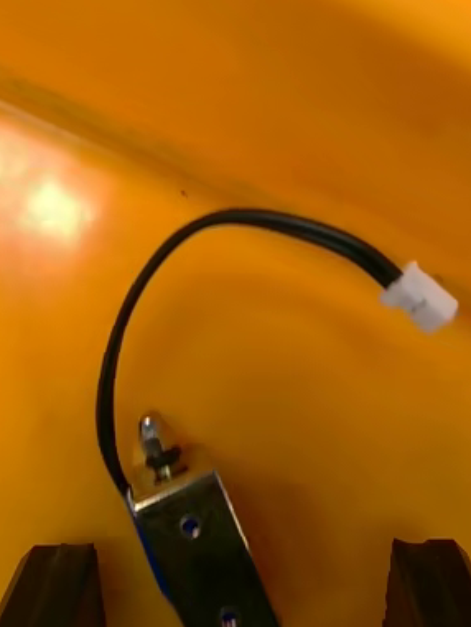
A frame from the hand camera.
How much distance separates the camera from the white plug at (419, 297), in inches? About 3.1 inches.
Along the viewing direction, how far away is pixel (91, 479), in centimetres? About 10.9 centimetres.
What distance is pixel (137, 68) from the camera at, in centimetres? About 7.8 centimetres.
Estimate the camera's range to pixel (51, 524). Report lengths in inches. About 4.3 inches.
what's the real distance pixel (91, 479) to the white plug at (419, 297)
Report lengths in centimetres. About 6.3 centimetres.
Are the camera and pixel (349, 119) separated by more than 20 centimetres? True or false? False.
